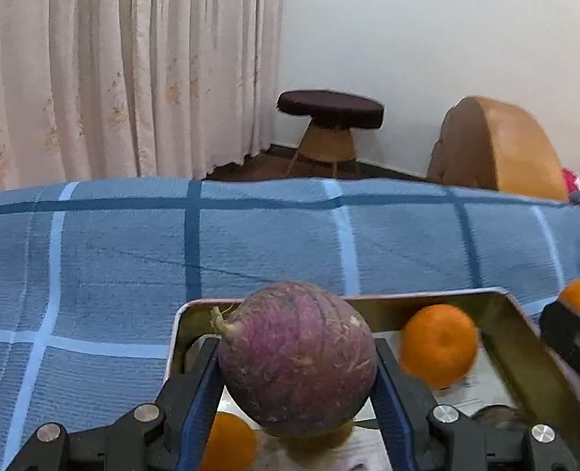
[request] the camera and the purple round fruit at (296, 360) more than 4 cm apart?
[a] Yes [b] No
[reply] [a]
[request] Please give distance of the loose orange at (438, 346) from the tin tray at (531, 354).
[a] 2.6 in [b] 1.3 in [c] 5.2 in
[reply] [a]
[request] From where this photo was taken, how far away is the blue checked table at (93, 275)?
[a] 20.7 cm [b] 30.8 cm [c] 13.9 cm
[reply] [a]
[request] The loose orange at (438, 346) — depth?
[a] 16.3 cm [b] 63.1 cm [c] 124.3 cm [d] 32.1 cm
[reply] [a]
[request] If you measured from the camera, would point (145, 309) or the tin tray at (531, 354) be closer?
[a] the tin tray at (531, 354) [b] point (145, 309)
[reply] [a]
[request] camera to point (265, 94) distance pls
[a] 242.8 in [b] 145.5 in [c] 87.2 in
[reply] [c]
